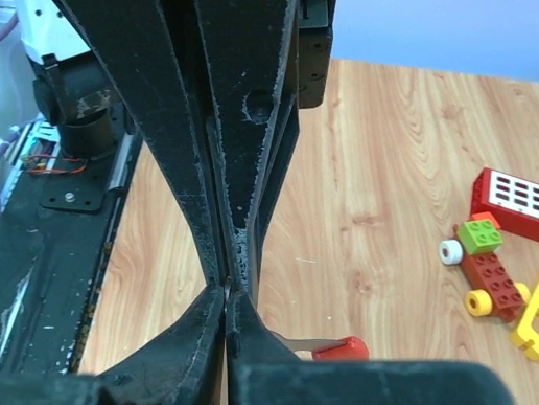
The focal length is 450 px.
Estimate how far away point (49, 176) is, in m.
0.53
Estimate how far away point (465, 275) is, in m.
0.50
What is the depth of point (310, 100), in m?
0.17
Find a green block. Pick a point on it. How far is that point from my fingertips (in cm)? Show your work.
Where the fingertips would meet: at (226, 297), depth: about 14.9 cm
Green block: at (481, 235), depth: about 47.8 cm
Ahead = object depth - fingertip depth = 47.8 - 14.9 = 32.9 cm
Right of the fingertips: about 26.0 cm
Down from the fingertips: about -2.6 cm
Distance = sqrt(ahead^2 + right^2 + down^2) = sqrt(32.9^2 + 26.0^2 + (-2.6)^2) = 42.0 cm
